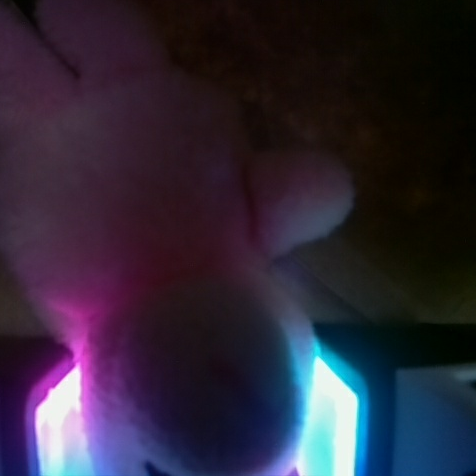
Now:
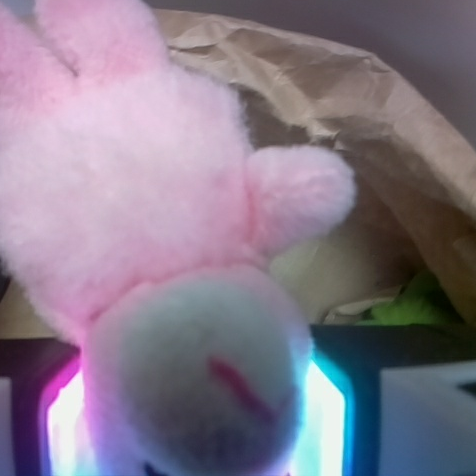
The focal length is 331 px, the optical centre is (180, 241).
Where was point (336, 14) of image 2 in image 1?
out of view
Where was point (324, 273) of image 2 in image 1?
out of view
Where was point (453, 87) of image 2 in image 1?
out of view
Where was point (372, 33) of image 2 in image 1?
out of view
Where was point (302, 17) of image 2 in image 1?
out of view
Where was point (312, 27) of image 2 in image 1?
out of view
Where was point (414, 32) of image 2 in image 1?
out of view
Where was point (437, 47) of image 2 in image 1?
out of view
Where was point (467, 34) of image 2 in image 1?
out of view
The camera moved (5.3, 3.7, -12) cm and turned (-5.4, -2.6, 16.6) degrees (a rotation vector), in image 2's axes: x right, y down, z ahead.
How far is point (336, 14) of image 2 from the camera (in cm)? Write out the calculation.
Match in image 1: out of view, so can't triangulate
Depth ≈ 17.9 cm
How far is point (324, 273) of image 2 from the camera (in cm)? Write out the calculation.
Match in image 1: out of view, so can't triangulate
Depth ≈ 17.7 cm
